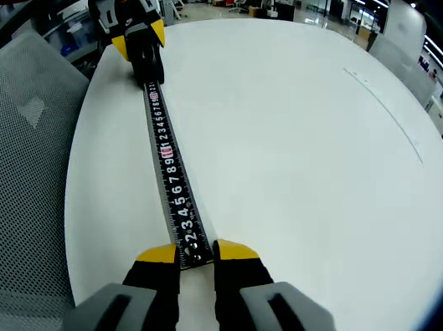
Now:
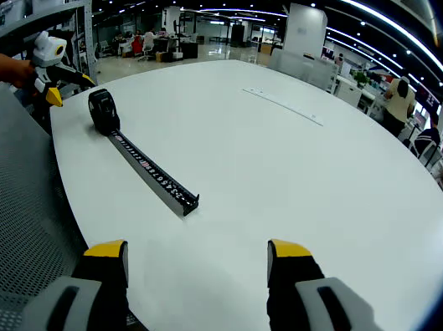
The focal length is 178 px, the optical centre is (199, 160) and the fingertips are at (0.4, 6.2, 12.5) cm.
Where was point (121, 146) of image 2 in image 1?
[149, 109]
